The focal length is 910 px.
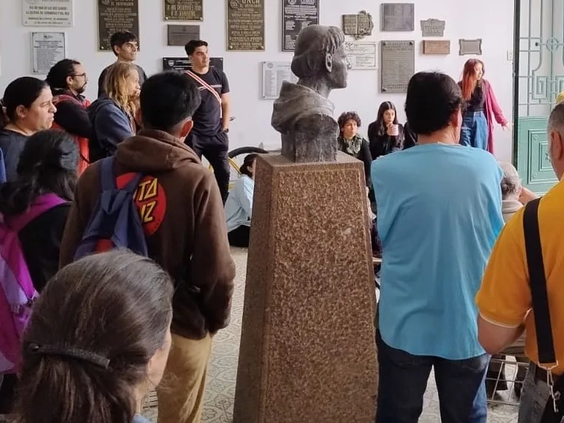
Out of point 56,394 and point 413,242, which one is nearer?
point 56,394

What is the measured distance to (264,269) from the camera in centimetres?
296

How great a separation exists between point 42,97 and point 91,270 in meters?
2.62

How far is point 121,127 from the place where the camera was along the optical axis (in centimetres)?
405

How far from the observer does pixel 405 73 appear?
8371mm

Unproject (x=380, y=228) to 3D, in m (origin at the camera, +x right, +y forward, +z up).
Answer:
(0.26, 2.35, -0.04)

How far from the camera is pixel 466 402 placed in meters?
2.30

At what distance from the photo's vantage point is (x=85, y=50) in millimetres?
7589

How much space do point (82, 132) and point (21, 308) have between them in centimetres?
167

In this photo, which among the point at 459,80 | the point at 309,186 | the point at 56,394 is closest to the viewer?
the point at 56,394

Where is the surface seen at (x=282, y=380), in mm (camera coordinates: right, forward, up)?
(3, 2991, -555)

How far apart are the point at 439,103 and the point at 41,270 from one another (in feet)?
4.61

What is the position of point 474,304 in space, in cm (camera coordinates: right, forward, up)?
(49, 227, -24)

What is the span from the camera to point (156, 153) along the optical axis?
2.46 metres

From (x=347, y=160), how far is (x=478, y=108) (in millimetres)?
4166

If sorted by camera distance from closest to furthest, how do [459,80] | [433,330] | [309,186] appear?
[433,330] → [309,186] → [459,80]

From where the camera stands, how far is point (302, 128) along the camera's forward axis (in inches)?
116

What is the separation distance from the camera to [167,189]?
8.14 feet

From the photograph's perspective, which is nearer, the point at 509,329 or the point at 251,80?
the point at 509,329

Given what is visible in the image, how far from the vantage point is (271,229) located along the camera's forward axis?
290cm

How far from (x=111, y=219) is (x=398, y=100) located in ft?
20.4

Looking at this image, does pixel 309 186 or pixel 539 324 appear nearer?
pixel 539 324

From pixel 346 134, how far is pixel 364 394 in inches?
130
